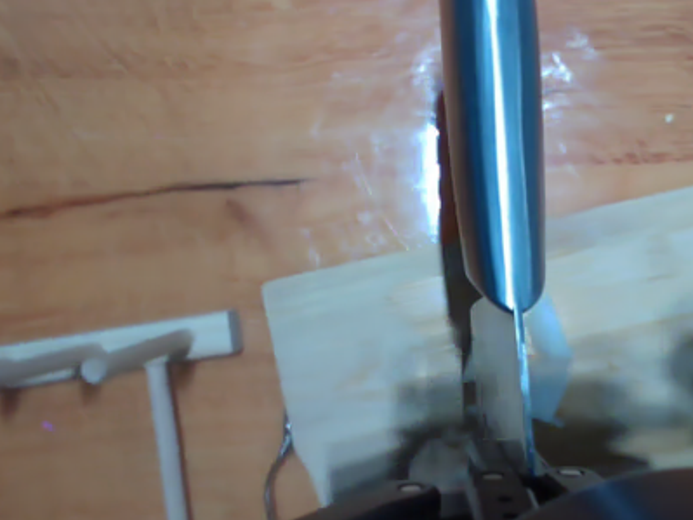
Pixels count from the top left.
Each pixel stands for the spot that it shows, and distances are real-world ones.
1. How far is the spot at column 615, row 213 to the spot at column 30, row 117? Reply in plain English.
Estimated: 28.0cm.
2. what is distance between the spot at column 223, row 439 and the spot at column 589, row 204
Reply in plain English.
Close to 20.5cm.
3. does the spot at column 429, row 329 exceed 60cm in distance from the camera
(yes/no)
No.
